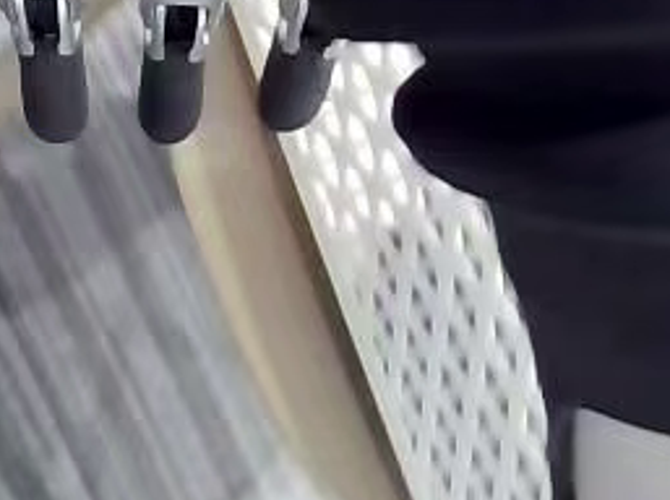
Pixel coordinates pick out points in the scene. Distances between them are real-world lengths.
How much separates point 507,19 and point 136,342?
616mm

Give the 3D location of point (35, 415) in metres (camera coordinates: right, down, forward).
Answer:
(-0.230, 0.128, 0.576)

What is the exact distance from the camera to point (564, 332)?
75mm

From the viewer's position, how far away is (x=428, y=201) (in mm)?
218

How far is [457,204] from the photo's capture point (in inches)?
8.49

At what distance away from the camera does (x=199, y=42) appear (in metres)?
0.147

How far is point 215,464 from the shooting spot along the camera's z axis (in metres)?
0.677

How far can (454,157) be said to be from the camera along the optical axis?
71mm

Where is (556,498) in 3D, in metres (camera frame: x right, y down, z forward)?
(0.020, 0.023, 0.079)

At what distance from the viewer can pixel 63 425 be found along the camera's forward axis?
591 millimetres

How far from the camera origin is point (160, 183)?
68.4 cm

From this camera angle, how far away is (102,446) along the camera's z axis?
60.9cm

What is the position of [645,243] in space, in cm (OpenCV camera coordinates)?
(2.4, -0.1, 6.8)

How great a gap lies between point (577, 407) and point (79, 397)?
581mm
